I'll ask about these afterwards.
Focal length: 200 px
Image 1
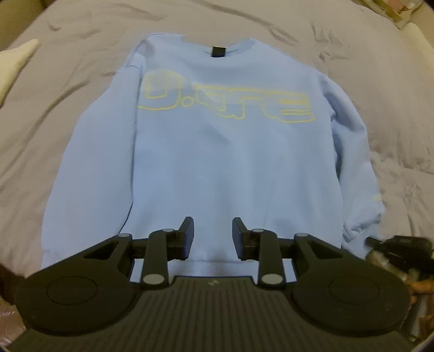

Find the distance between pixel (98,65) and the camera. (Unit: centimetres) 28.9
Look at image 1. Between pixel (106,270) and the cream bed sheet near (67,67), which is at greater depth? cream bed sheet near (67,67)
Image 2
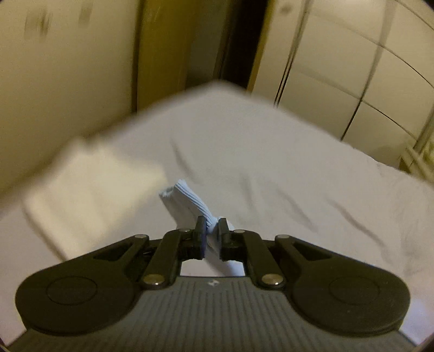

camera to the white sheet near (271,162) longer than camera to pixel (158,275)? Yes
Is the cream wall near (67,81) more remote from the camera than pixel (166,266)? Yes
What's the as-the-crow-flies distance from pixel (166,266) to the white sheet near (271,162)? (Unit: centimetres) 40.0
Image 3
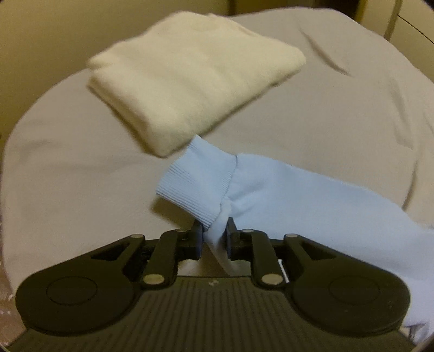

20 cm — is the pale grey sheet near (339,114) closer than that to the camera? No
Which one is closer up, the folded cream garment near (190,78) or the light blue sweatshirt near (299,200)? light blue sweatshirt
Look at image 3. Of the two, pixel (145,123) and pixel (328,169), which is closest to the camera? pixel (145,123)
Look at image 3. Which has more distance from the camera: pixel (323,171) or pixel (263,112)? pixel (263,112)
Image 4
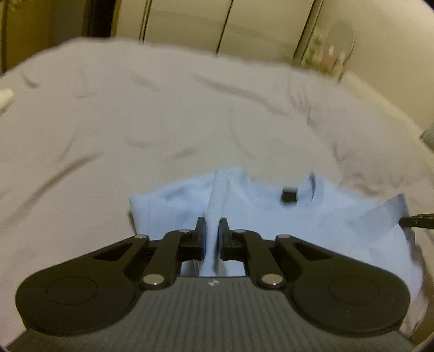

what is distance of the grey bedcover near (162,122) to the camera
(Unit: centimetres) 40.1
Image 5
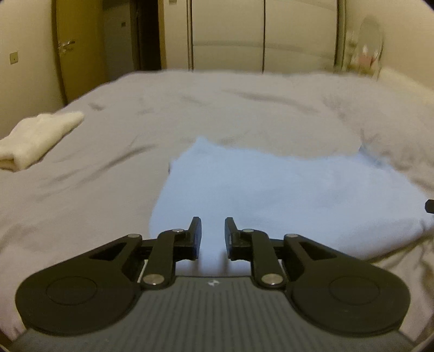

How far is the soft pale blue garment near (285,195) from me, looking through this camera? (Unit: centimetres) 24.4
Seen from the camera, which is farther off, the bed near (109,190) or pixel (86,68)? pixel (86,68)
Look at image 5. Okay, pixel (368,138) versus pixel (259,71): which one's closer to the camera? pixel (368,138)
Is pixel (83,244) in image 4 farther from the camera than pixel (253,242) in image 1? Yes
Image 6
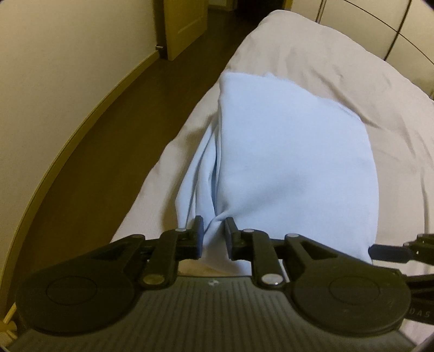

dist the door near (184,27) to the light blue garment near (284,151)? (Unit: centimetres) 140.1
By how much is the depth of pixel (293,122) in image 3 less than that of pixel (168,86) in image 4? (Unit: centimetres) 29.5
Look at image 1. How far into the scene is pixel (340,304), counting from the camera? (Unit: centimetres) 4.3
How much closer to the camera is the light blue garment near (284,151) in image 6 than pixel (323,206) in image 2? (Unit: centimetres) 24.0
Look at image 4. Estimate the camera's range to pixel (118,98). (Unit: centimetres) 42.0
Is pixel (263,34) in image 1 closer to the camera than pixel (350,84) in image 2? Yes
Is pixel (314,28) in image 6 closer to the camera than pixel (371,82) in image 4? Yes
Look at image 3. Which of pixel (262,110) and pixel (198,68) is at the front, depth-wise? pixel (198,68)
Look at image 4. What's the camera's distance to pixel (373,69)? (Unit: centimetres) 102.3
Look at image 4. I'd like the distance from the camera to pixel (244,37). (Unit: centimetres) 166.7
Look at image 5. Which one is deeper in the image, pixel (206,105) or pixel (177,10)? pixel (177,10)
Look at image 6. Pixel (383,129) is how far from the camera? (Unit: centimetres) 34.4
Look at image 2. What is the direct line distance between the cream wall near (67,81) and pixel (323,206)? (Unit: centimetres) 127.6
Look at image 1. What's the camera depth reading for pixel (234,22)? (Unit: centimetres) 36.0
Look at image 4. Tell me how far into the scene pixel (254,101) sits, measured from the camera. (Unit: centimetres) 61.8
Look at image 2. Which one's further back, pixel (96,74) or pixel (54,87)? pixel (96,74)
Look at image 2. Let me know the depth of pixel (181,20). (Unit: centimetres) 109.7
